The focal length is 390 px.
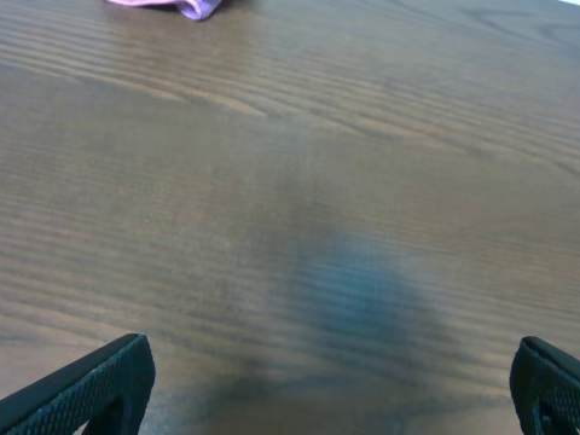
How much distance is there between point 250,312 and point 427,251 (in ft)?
0.380

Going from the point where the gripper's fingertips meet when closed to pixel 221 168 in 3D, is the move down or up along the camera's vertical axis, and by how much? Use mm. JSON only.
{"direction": "up", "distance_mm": 66}

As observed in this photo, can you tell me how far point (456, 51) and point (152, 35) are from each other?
0.292m

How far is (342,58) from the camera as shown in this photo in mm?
359

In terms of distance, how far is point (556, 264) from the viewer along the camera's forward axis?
0.246 metres

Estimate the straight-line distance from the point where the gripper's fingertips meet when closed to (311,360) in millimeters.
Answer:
112

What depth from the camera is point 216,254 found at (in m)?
0.230

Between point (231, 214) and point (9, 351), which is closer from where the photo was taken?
point (9, 351)

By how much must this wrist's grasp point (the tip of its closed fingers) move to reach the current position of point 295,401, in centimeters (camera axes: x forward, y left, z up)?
(9.3, 0.6, -5.5)

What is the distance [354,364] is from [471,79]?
0.991 feet

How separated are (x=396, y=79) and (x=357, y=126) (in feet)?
0.271

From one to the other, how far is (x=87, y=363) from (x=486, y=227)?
252 mm

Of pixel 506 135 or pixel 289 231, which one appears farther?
pixel 506 135

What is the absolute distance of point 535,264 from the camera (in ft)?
0.804

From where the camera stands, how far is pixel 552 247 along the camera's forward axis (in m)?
0.254

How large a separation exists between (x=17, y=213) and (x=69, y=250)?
40 mm

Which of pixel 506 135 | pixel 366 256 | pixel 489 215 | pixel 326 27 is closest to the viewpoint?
pixel 366 256

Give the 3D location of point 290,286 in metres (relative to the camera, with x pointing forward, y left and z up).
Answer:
(0.222, -0.001, -0.039)

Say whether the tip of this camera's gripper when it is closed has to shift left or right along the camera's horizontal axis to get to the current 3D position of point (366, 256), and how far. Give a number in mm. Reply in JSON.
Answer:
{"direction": "right", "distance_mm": 39}

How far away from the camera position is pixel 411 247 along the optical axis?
0.244 metres

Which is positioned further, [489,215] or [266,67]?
[266,67]

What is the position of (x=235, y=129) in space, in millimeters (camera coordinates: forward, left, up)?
(290, 39, 64)

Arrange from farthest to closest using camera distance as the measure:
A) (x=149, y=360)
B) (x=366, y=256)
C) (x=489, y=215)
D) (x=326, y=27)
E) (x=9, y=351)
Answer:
(x=326, y=27)
(x=489, y=215)
(x=366, y=256)
(x=9, y=351)
(x=149, y=360)

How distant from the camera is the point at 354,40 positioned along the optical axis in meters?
0.379

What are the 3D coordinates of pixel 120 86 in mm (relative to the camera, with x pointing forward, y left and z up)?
(304, 125, 97)

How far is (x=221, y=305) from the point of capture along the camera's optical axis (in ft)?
0.699

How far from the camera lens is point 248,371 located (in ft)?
0.639
